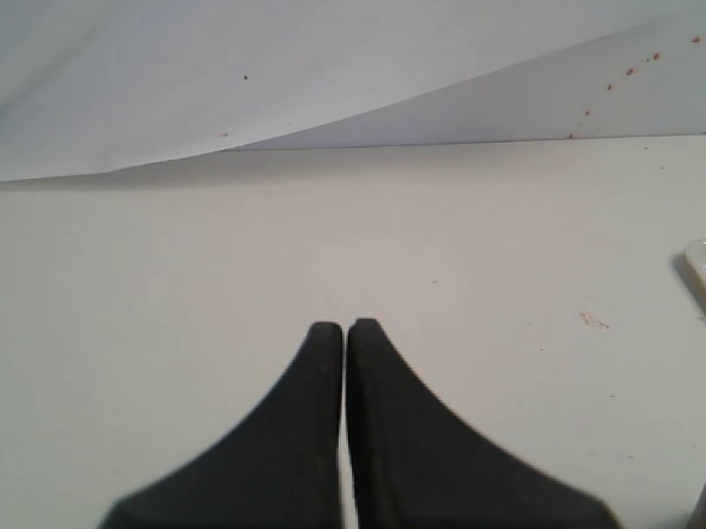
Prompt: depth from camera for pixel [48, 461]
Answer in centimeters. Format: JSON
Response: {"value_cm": 33.3}

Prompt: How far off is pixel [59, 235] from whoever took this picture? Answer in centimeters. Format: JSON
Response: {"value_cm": 53.0}

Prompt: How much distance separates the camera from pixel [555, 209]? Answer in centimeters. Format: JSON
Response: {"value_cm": 53.9}

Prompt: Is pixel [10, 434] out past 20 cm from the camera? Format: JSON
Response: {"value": true}

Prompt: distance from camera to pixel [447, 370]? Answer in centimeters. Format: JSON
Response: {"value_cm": 38.1}

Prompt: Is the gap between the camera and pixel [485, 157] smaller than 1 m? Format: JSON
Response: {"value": true}

